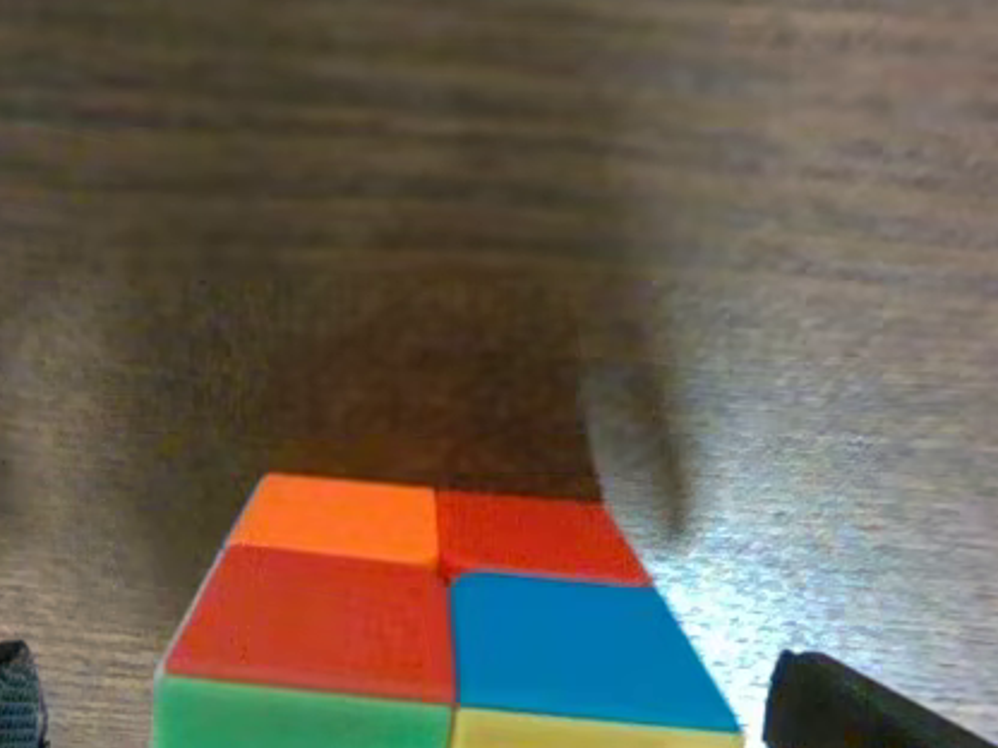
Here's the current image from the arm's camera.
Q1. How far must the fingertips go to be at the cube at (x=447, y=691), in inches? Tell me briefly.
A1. I'd put it at 1.3 inches.

